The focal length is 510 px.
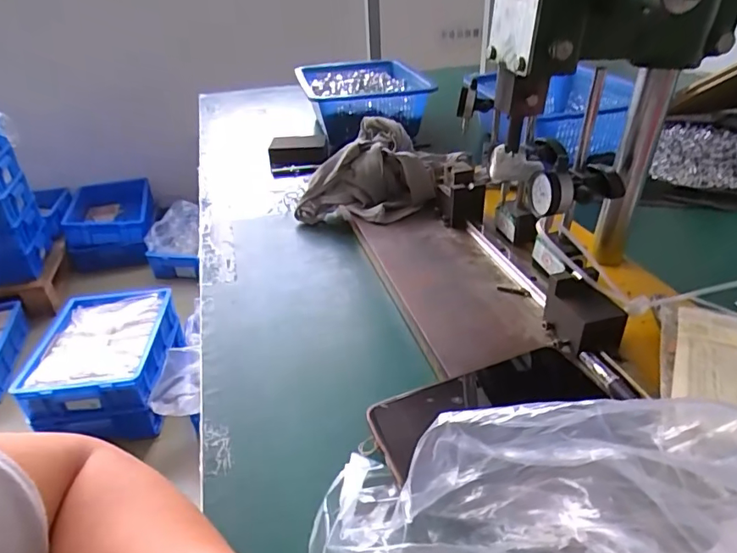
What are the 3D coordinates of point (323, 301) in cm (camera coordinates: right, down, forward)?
(-4.7, 2.6, 53.4)

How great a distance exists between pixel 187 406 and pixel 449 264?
0.98m

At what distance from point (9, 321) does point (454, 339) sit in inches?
71.16

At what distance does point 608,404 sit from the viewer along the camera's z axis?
25.8cm

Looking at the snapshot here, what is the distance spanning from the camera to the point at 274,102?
1334 millimetres

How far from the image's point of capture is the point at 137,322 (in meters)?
1.47

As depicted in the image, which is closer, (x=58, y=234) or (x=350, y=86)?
(x=350, y=86)

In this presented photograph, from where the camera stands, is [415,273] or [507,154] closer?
[507,154]

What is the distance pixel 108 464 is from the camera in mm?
307

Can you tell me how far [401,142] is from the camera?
2.249ft

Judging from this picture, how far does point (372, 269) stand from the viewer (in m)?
0.56

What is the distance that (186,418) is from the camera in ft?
4.30

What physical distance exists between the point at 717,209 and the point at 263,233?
574mm

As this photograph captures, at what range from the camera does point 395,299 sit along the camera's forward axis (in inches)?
19.92

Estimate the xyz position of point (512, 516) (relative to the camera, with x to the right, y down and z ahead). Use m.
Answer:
(0.083, 0.138, 0.295)

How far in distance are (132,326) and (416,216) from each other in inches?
44.34

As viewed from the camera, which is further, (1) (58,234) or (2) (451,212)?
(1) (58,234)

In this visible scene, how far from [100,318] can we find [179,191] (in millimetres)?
1265

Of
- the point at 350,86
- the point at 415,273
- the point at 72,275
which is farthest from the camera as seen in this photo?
the point at 72,275

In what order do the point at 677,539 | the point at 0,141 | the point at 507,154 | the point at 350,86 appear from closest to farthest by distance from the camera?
the point at 677,539 → the point at 507,154 → the point at 350,86 → the point at 0,141

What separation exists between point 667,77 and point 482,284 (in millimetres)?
233

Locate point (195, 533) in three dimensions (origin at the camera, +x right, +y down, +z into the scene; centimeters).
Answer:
(-9.0, 13.4, 26.7)

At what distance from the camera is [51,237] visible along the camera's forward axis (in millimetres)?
2190
